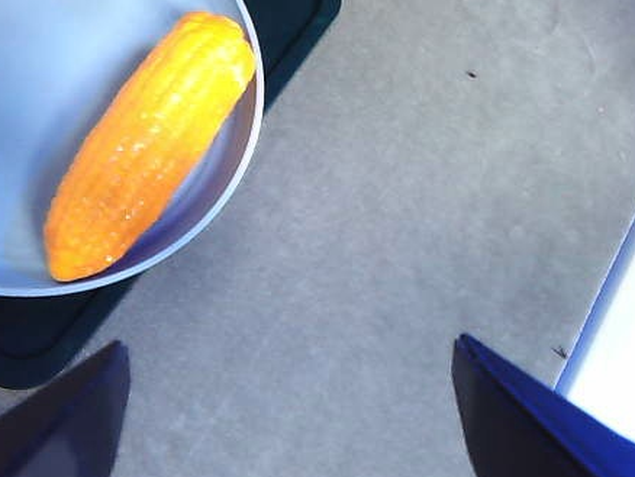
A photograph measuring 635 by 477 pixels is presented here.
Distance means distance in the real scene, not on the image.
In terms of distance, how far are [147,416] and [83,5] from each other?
0.208 metres

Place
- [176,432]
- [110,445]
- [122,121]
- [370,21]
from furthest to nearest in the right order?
[370,21] > [176,432] > [122,121] > [110,445]

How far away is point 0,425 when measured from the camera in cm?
9.0

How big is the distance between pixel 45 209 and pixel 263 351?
0.125 m

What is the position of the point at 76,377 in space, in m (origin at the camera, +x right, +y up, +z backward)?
(-0.038, -0.022, -0.104)

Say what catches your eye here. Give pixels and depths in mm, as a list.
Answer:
- orange-yellow corn (150, 139): 279 mm

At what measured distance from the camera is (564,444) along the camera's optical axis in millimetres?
85

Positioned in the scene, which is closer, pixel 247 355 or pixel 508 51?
pixel 247 355

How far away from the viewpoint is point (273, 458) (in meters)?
0.325

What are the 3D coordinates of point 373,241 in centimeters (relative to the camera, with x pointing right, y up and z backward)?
(3.0, -0.1, -35.7)

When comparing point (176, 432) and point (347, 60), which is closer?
point (176, 432)

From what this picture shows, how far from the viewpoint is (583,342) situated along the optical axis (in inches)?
14.93

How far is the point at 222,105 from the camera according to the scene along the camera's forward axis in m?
0.298

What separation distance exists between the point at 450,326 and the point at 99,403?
277 millimetres

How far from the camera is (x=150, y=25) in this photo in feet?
1.100

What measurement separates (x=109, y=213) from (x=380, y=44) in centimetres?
19.1

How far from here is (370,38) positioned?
376mm

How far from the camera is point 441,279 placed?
0.364 m
